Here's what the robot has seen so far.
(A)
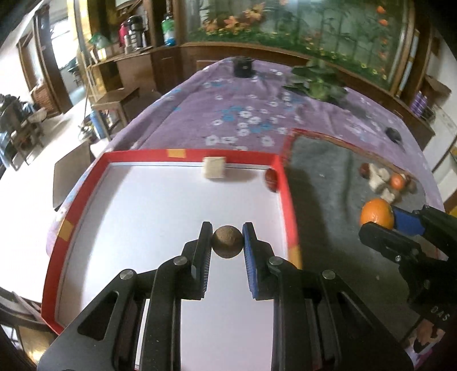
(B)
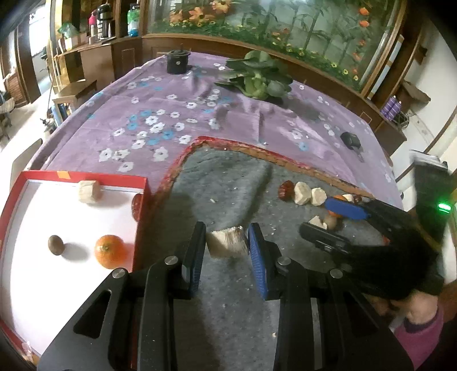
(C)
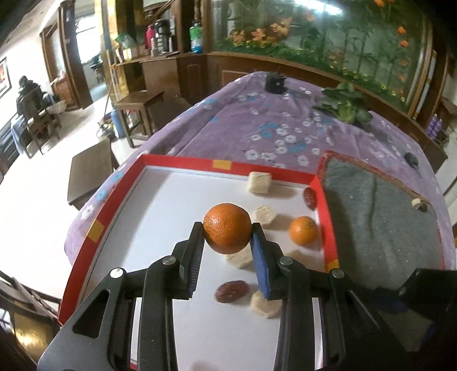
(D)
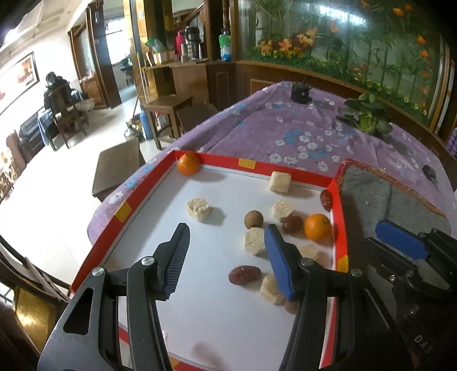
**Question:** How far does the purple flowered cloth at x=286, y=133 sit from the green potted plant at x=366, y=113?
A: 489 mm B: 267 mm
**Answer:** B

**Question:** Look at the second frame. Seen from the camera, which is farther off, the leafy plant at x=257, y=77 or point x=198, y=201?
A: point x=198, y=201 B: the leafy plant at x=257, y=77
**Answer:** B

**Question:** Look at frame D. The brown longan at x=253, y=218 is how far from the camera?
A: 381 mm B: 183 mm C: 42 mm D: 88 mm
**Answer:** B

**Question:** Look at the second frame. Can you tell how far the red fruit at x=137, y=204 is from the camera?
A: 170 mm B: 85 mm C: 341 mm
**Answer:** A

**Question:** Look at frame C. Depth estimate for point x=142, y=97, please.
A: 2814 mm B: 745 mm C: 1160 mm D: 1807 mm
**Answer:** C

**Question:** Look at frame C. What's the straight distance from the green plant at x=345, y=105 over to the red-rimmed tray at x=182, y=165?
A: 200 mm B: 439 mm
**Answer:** B

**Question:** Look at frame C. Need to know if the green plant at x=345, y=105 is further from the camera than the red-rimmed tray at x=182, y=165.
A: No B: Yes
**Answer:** B

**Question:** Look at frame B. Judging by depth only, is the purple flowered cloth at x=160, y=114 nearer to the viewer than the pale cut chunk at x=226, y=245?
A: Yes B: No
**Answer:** B

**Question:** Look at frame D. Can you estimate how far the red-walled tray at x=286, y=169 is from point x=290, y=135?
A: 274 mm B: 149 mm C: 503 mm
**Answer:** B

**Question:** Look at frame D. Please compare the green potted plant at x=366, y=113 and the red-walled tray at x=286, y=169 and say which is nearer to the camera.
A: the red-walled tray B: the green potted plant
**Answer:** A

